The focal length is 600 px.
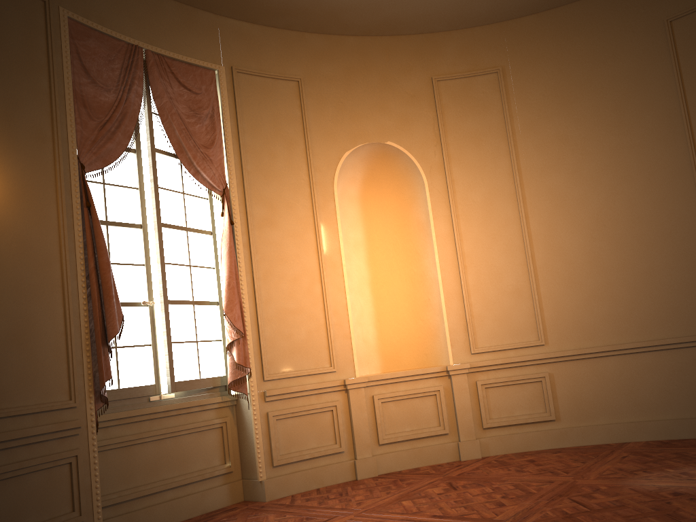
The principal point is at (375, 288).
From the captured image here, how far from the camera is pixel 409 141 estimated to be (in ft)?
19.7

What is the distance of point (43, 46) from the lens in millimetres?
4084

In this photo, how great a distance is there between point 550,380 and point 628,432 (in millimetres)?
816

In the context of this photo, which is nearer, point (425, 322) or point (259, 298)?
point (259, 298)

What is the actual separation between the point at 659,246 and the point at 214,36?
444 centimetres

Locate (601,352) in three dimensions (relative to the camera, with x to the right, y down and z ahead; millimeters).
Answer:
(2103, 593, 5625)

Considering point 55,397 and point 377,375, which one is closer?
point 55,397

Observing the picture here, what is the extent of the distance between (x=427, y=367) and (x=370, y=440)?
100 centimetres

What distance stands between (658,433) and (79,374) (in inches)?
187

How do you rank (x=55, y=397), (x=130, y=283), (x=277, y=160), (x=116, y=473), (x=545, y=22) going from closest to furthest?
1. (x=55, y=397)
2. (x=116, y=473)
3. (x=130, y=283)
4. (x=277, y=160)
5. (x=545, y=22)

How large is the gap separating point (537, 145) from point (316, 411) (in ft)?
11.0

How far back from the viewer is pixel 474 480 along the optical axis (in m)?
4.71

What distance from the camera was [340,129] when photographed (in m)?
5.86

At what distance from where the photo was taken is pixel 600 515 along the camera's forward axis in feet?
11.2

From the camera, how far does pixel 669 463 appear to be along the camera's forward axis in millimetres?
4477

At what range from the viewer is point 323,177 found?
5.72 metres

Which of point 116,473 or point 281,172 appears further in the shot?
point 281,172

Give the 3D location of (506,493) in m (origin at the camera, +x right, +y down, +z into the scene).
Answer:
(0.91, 1.42, 4.20)

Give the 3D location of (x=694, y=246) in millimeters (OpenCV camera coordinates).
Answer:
(2832, -378, 5360)

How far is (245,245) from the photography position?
5198mm

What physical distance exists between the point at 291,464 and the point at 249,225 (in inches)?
81.9

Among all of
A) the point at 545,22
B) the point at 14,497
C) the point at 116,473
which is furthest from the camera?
the point at 545,22

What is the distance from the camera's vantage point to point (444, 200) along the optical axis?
5977 mm
